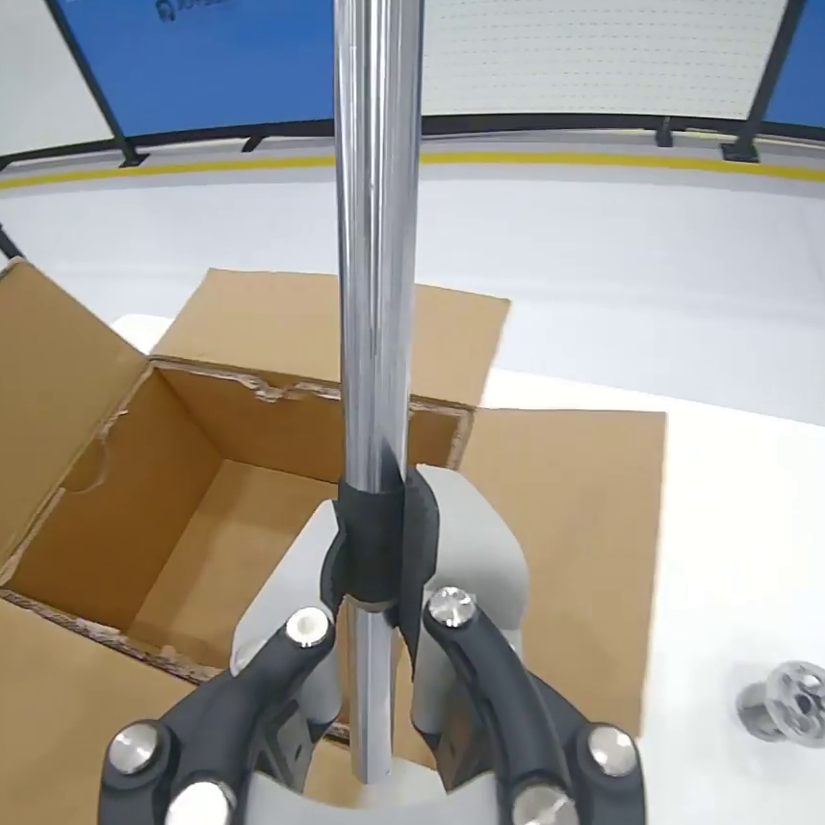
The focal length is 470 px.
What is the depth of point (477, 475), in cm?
30.9
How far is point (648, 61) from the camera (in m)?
1.616
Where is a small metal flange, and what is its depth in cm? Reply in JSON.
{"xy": [795, 704], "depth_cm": 31.2}
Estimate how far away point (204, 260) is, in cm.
176.6
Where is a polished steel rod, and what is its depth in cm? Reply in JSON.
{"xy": [373, 263], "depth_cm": 9.6}
